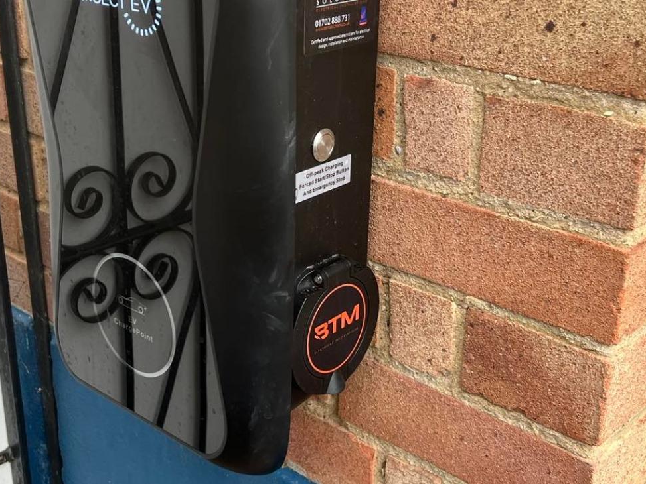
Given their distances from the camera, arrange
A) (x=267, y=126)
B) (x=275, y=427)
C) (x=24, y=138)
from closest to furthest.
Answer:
(x=267, y=126), (x=275, y=427), (x=24, y=138)

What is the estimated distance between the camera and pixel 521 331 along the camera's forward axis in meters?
0.66

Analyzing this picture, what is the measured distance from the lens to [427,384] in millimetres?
748

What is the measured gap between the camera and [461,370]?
72 cm

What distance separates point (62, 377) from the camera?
3.83ft

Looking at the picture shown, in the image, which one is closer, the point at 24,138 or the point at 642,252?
the point at 642,252

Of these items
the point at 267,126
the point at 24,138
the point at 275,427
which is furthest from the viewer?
the point at 24,138

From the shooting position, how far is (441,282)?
70cm

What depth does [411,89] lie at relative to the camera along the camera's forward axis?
0.67 metres

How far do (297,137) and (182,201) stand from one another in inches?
4.8

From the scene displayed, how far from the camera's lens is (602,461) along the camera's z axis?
0.65m

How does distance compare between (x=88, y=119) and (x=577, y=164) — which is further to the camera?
(x=88, y=119)

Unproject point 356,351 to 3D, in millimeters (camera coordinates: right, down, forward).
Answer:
(30, 99, 737)

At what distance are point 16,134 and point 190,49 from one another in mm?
560

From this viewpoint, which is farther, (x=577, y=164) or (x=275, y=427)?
(x=275, y=427)

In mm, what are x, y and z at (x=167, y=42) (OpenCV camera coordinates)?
(-118, -152, 612)

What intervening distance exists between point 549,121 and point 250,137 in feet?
0.71

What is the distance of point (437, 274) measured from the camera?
0.70 metres

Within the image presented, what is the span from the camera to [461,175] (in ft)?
2.16

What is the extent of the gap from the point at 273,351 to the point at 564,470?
0.26 metres

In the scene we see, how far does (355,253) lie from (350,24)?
0.67 feet

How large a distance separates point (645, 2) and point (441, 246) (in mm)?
255

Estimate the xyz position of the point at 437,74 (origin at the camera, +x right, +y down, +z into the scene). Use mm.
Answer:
(91, -134, 651)
